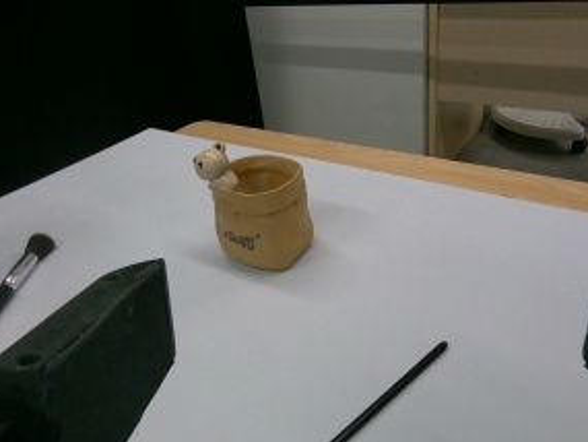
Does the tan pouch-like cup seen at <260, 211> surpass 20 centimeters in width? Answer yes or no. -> No
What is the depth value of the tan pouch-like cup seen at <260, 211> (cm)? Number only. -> 34.8
